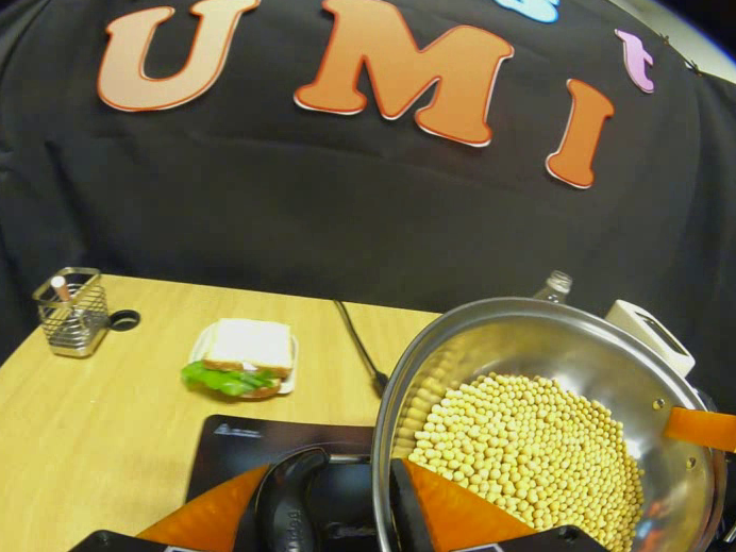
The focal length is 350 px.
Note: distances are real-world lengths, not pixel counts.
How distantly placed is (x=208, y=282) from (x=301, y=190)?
274 mm

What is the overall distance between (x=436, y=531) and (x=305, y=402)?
324mm

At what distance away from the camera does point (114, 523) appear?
157 mm

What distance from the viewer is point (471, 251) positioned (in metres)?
0.698

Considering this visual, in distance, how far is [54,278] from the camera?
0.961ft

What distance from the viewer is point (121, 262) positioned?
1.840 ft

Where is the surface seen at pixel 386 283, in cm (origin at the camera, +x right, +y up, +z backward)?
(3.9, -1.7, -69.8)

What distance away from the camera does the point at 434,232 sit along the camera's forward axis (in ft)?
2.179

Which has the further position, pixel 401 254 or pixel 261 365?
pixel 401 254

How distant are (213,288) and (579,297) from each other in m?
0.898

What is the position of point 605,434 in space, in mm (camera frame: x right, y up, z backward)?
(207, -139, -204)

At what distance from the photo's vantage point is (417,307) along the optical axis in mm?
737

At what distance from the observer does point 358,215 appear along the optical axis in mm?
620

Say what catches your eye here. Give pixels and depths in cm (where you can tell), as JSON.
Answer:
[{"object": "black induction cooktop", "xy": [238, 437], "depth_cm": 26.3}, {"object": "black cable", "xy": [358, 350]}, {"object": "plate", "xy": [286, 384], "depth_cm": 38.2}, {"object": "wire holder", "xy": [71, 301]}, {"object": "steel pot", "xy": [552, 352], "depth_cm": 24.5}]

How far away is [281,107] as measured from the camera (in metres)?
0.493

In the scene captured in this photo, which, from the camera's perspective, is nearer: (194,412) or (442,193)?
(194,412)

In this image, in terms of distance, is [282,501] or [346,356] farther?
[346,356]

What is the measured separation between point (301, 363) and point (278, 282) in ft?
0.851
